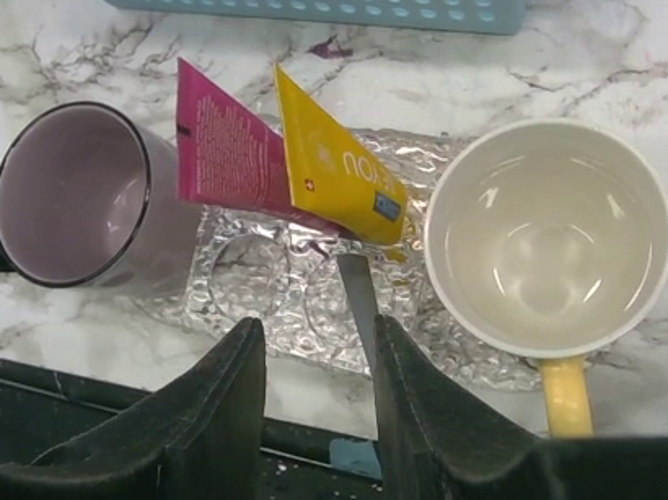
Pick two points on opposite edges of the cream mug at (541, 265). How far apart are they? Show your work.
True span ≈ 7.6 cm
Edges: (429, 210), (642, 315)
Span in pixels = sqrt((642 - 429)^2 + (315 - 210)^2) = 237 px
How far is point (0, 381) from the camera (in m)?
0.402
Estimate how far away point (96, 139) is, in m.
0.327
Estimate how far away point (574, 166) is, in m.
0.231
